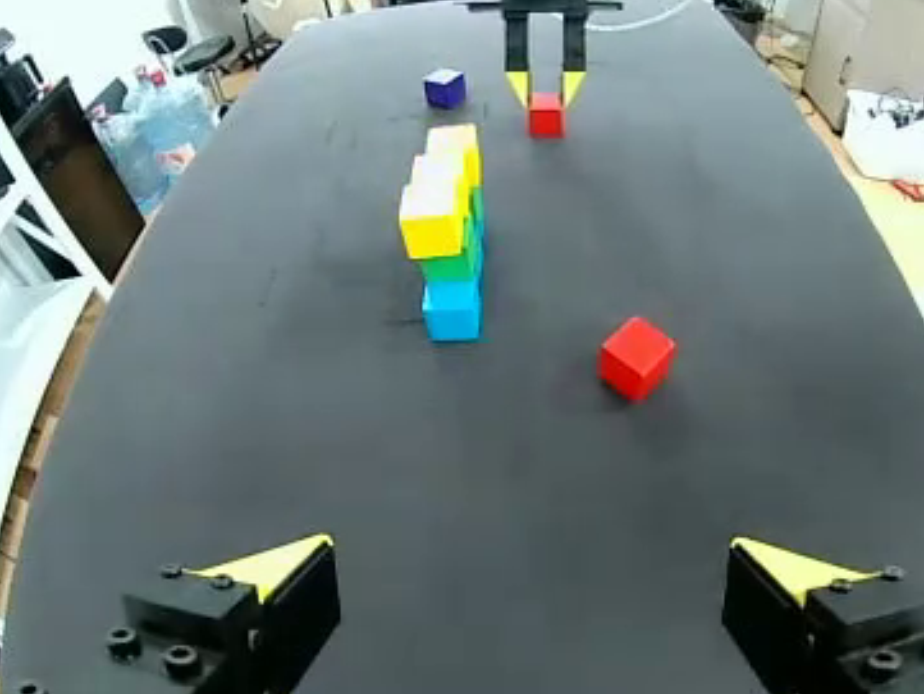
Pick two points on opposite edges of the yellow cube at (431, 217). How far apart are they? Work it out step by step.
Physical size ≈ 3.9 cm
Edges: (431, 188), (431, 257)
Apparent size = 257 - 188 = 69 px
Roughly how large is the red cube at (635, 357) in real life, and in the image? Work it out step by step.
Physical size ≈ 4.2 cm
Edges: (609, 384), (662, 332)
Apparent size = √((662 - 609)² + (384 - 332)²) = 74 px
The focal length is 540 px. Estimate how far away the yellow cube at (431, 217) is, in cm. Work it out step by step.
Distance from the camera = focal length · physical size / apparent size = 540 · 3.9 / 69 = 30.5 cm
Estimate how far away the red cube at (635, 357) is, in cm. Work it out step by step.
Distance from the camera = focal length · physical size / apparent size = 540 · 4.2 / 74 = 30.6 cm
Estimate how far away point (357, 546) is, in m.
0.261
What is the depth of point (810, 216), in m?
0.397
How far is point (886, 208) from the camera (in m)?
1.564
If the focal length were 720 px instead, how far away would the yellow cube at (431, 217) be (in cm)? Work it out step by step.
Distance from the camera = focal length · physical size / apparent size = 720 · 3.9 / 69 = 40.7 cm
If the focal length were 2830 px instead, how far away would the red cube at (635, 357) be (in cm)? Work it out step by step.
Distance from the camera = focal length · physical size / apparent size = 2830 · 4.2 / 74 = 160.6 cm
